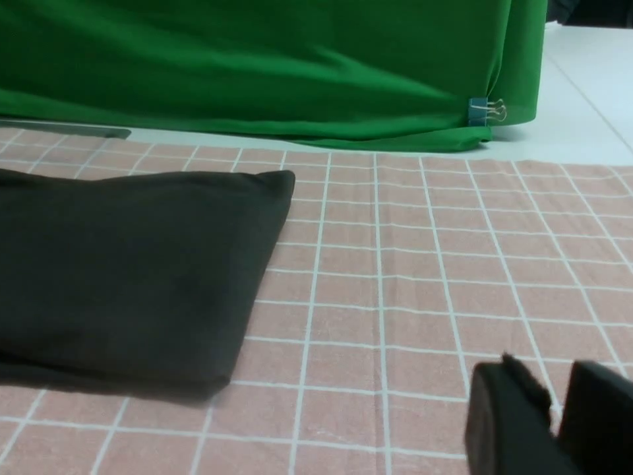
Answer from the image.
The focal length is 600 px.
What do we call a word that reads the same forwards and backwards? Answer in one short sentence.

It is called a palindrome.

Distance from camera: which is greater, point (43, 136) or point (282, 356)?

Point (43, 136)

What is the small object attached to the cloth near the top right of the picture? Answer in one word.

Clip

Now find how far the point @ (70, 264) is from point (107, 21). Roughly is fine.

365 millimetres

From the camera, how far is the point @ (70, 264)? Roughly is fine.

404 millimetres

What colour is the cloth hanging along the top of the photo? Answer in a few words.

Green

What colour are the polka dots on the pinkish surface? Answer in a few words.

No dots; it has grid lines.

